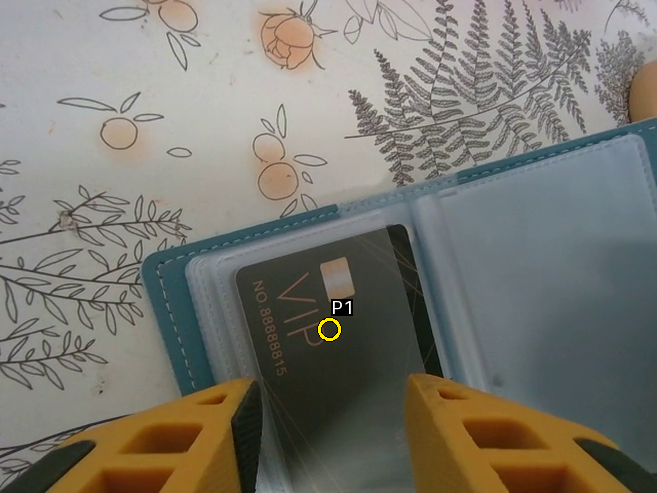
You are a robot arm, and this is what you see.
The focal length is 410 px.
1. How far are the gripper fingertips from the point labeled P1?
20mm
